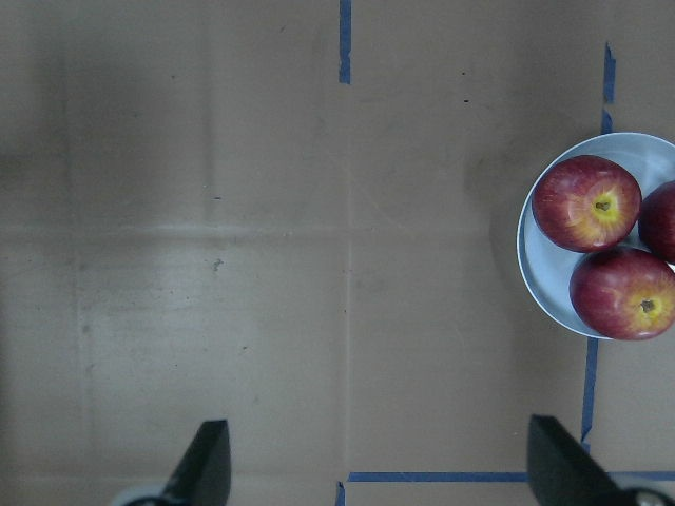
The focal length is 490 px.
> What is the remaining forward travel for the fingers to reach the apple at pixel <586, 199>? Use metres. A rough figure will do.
0.23
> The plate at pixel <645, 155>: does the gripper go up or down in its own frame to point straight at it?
up
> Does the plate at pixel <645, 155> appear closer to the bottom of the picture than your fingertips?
no
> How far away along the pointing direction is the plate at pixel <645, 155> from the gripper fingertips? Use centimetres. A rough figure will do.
29
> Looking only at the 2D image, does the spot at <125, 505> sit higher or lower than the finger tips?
lower
